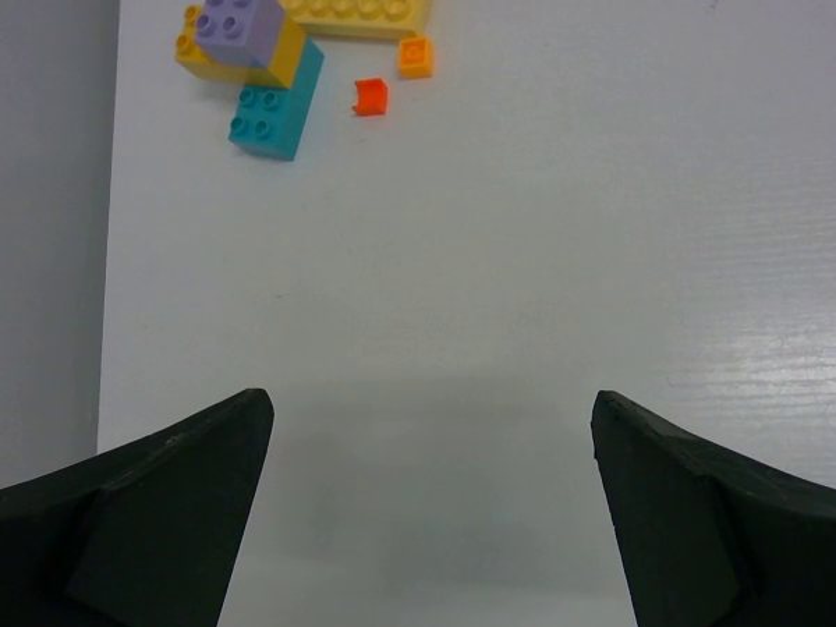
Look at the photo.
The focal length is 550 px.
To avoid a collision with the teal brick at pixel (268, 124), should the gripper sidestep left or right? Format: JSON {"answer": "right"}
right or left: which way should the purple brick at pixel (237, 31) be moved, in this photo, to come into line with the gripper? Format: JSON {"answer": "right"}
